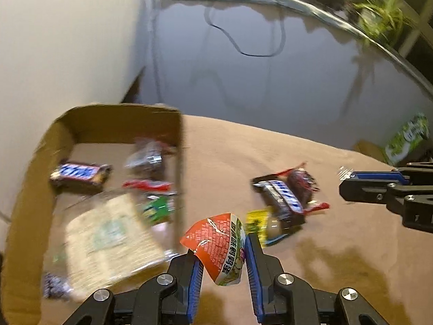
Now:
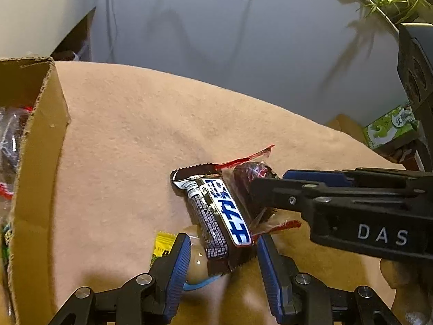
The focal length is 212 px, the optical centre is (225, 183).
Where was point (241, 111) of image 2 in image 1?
[283, 143]
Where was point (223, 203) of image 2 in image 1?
[284, 192]
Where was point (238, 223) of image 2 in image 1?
[293, 202]
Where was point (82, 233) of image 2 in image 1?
[199, 214]
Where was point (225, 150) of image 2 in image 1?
[279, 167]
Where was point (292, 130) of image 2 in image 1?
[317, 153]
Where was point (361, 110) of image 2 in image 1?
[376, 132]
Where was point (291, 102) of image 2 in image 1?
[316, 136]
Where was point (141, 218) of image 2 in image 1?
[236, 205]
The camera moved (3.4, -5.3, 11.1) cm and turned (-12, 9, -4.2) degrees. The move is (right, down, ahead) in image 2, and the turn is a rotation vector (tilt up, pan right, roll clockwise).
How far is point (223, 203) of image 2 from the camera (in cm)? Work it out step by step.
Same point in image 1: (284, 192)
Lens distortion: small
With the camera's turn undone = (284, 192) rotated by (12, -9, 4.2) degrees = (251, 151)
Disparity in y = 151 − 203 = -52 px
Pixels from centre = 151 − 183 = -32 px
Depth = (focal length × move down − pixels from centre × move ahead) / disparity = (212 × (-5.3) − (-32) × 11.1) / (-52) = (-1123.6 − (-355.2)) / (-52) = -768.4 / (-52) = 14.8 cm
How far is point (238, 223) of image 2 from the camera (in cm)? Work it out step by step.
Same point in image 1: (293, 202)
Lens distortion: small
With the camera's turn undone = (293, 202) rotated by (12, -9, 4.2) degrees = (258, 161)
Disparity in y = 161 − 223 = -62 px
Pixels from centre = 161 − 183 = -22 px
Depth = (focal length × move down − pixels from centre × move ahead) / disparity = (212 × (-5.3) − (-22) × 11.1) / (-62) = (-1123.6 − (-244.2)) / (-62) = -879.4 / (-62) = 14.2 cm
